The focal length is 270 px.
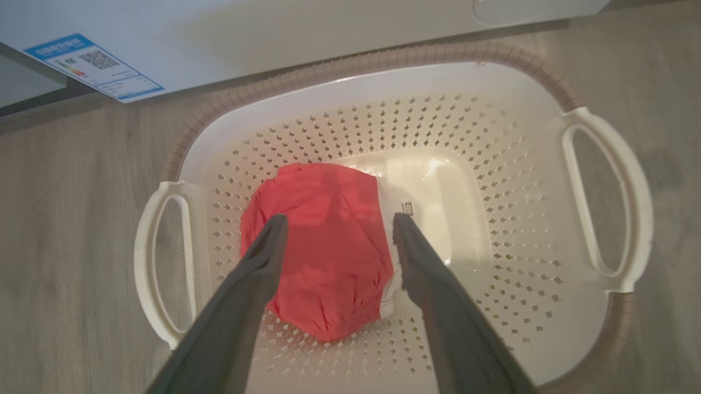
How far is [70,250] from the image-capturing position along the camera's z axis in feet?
1.330

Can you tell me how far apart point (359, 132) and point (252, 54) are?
142 millimetres

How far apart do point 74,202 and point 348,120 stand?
48.6 cm

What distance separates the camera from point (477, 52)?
0.171 metres

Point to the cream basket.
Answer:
(384,54)

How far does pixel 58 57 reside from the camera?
0.240 metres

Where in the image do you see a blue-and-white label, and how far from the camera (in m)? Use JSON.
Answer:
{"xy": [93, 66], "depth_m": 0.261}

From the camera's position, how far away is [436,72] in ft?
0.610

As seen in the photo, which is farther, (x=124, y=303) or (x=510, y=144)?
(x=124, y=303)

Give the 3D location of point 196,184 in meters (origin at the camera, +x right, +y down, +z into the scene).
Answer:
(-0.128, -0.004, 0.226)

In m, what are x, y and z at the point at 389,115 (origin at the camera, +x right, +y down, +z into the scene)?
(0.035, -0.065, 0.237)

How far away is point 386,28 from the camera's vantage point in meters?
0.267

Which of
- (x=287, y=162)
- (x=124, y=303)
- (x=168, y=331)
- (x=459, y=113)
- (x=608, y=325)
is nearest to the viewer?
(x=608, y=325)

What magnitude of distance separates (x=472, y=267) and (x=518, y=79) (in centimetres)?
20.5

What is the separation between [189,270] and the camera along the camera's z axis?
0.707 ft

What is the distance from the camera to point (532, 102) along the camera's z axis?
18.0 cm

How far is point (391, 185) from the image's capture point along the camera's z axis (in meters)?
0.336

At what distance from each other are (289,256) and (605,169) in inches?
15.03
